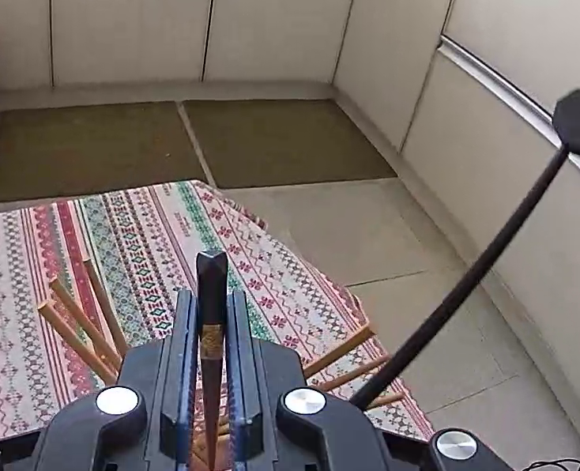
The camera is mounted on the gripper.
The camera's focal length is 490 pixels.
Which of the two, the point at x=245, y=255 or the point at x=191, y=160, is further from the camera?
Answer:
point at x=191, y=160
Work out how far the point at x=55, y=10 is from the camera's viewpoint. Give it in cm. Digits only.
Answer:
96.3
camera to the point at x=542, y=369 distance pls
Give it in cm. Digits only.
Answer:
86.1
